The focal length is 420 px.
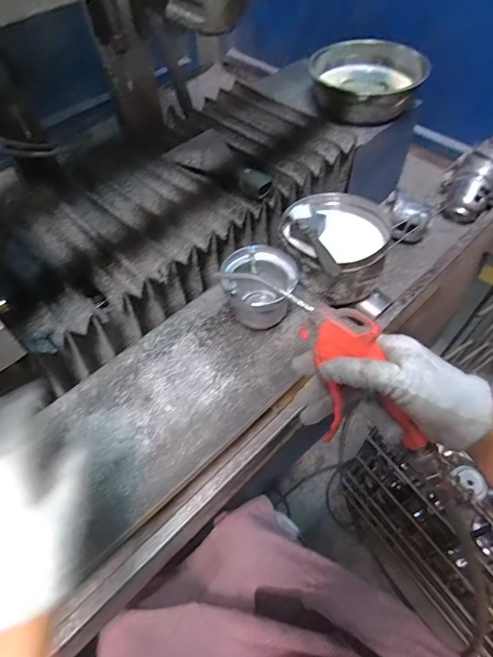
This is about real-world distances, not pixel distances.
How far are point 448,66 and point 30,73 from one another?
86.3cm

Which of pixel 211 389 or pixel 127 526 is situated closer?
pixel 127 526

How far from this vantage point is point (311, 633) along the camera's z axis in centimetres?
45.6

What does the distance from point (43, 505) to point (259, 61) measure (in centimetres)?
116.0

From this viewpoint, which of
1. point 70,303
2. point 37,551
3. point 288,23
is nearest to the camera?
point 37,551

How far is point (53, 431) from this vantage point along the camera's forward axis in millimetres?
477

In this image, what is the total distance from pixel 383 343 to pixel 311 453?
0.850m

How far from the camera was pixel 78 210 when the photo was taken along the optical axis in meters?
0.567

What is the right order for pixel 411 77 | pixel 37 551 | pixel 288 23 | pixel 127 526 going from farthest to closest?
1. pixel 288 23
2. pixel 411 77
3. pixel 127 526
4. pixel 37 551

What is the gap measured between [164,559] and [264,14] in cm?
118.7

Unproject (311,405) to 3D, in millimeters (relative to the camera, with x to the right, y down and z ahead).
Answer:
(56, 66, 355)

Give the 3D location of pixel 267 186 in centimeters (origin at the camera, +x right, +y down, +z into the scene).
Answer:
(2.7, -18.8, 55.1)

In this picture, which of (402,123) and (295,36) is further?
(295,36)

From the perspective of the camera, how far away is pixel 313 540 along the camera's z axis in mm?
1011

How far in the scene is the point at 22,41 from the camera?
2.742 feet

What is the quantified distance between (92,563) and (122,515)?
1.89 inches

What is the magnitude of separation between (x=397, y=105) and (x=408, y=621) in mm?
738

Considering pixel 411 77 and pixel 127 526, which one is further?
pixel 411 77

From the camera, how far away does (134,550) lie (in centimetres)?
44.6

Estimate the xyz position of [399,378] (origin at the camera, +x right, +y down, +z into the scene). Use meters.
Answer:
(0.108, 0.035, 0.293)

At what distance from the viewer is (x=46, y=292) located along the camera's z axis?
1.660ft

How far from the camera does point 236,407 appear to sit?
19.18 inches

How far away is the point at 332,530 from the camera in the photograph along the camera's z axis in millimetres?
1026
